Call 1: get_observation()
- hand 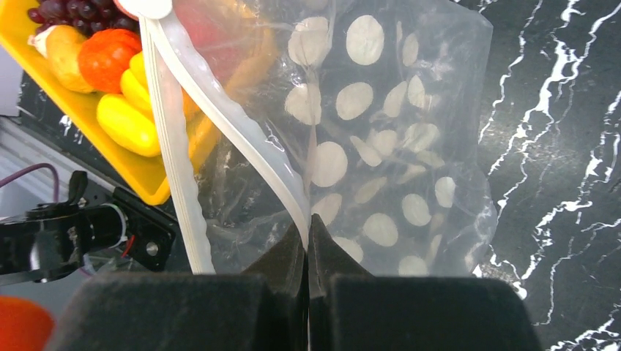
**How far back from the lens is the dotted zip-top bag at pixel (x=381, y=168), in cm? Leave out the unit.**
36.4

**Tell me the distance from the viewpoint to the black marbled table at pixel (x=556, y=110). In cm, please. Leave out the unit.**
28.8

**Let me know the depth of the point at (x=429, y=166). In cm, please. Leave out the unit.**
34.8

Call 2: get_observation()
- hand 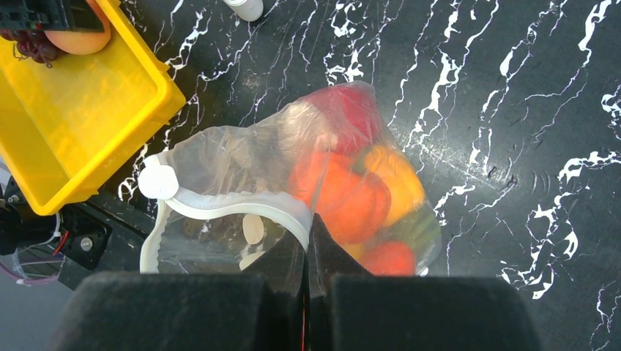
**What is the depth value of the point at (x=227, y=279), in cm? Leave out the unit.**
3.4

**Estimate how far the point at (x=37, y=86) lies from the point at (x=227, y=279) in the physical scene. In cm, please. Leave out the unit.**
61.8

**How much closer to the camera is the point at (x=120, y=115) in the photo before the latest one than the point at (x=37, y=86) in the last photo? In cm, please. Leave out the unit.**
9.7

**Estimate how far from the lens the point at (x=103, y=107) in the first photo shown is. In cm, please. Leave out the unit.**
38.7

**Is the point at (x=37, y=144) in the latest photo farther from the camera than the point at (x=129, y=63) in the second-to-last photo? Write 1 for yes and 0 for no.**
1

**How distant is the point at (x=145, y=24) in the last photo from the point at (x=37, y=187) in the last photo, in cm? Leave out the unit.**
26.1

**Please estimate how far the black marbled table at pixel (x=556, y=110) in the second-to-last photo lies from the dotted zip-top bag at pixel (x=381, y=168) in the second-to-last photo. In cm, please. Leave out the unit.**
17.2

